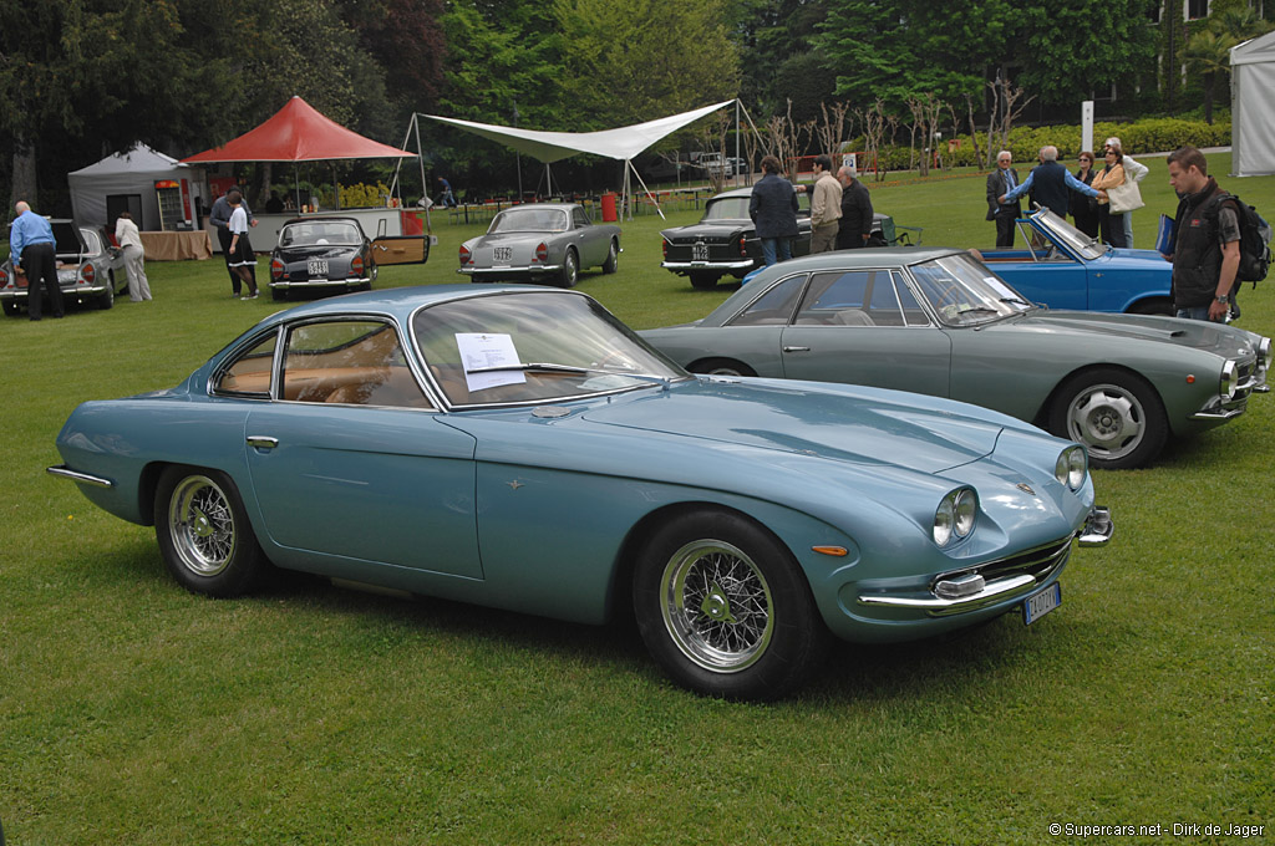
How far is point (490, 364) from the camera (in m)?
4.891
